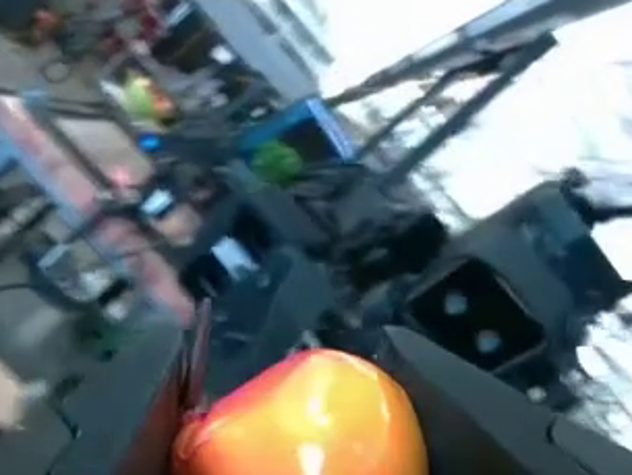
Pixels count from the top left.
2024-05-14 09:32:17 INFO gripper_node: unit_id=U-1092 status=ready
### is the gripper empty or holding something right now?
It's holding something, with a shiny object between its fingers.

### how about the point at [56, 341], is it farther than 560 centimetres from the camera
No.

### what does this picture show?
A wrist or gripper camera view of a shiny orange-red, fruit-like object between dark gripper fingers, with a blurry, cluttered workspace behind it.

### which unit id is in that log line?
U-1092

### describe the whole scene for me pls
A glossy orange and red rounded object sits between two dark gripper fingers at the bottom of the frame. Behind it is a tilted, motion-blurred room with dark equipment, a blue-edged item with something green by it, and lots of clutter on the left. The right side is mostly bright white with dark hardware in front.

